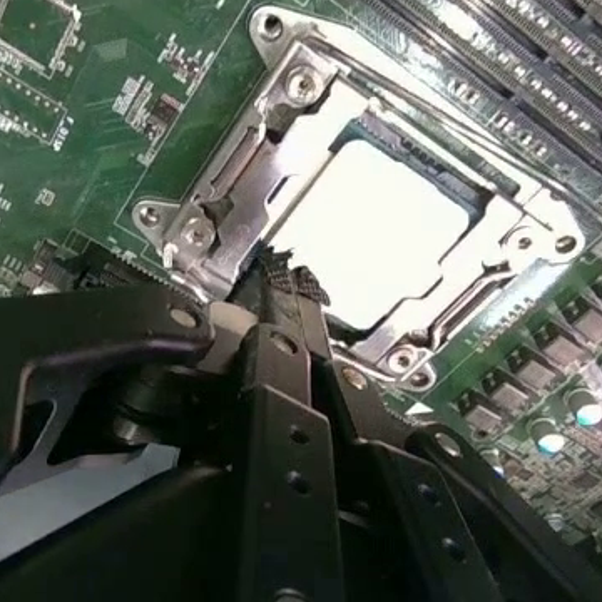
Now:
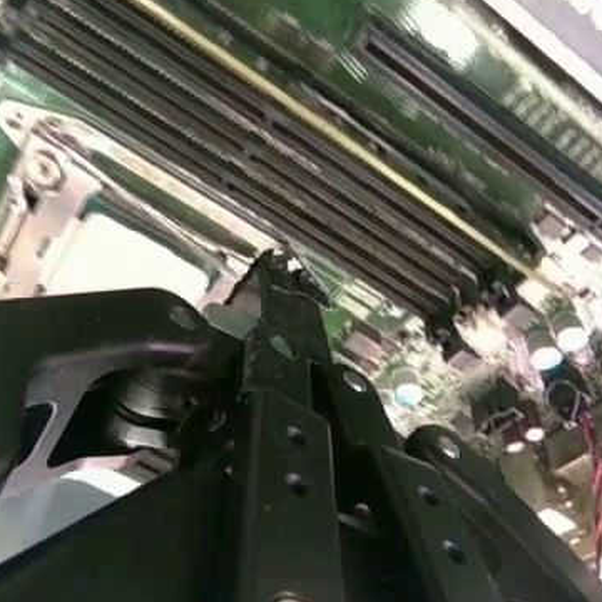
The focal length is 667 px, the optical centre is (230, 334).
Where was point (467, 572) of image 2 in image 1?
on the gripper
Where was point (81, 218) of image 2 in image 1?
[332, 149]
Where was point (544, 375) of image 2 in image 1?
out of view
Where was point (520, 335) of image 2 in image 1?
out of view
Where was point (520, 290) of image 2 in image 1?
out of view
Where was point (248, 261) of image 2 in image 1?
[515, 200]
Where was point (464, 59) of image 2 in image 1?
out of view
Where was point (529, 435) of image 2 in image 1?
out of view
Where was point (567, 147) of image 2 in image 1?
out of view
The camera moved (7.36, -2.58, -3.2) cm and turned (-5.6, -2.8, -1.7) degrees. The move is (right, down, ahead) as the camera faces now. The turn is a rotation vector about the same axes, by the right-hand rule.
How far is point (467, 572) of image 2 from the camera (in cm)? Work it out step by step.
In image 1: it moves with the camera, so can't triangulate
Depth by eye ≈ 7.9 cm
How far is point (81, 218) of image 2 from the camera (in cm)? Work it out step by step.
In image 1: (332, 149)
Lens distortion: small
Corrected for the turn = (332, 149) rotated by (5.6, 2.8, 1.7) degrees = (376, 78)
Shift in x = 376 − 81 = 295 px
Pixels from centre = 376 − 230 = 146 px
Depth = (focal length × move right − pixels from centre × move ahead) / shift = (667 × 7.36 − 146 × (-3.2)) / 295 = (4909.12 − (-467.2)) / 295 = 5376.32 / 295 = 18.2 cm
